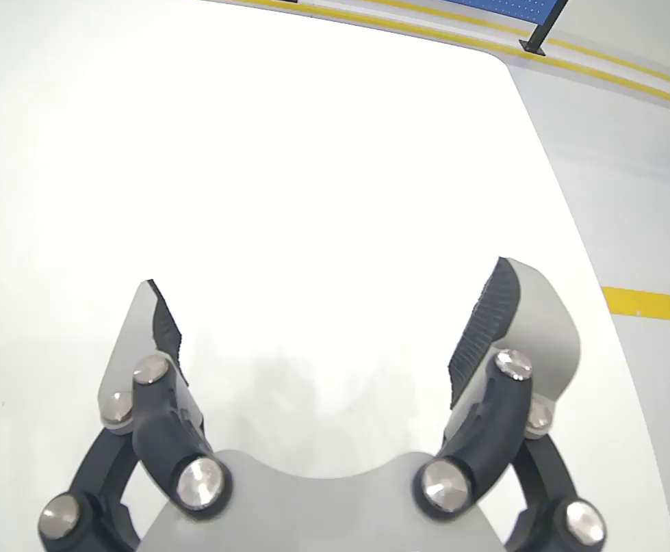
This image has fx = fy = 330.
depth reading for the spot at pixel (660, 70)	1.75m
camera range to the spot at pixel (531, 50)	1.72m
the spot at pixel (529, 72) vs the spot at pixel (588, 202) farther	the spot at pixel (529, 72)
depth of the spot at pixel (348, 286)	0.21m
depth reading for the spot at pixel (614, 267)	1.11m
measured depth of the spot at pixel (593, 89)	1.80m
point-to-point distance the spot at pixel (588, 202)–the spot at pixel (531, 50)	1.11m
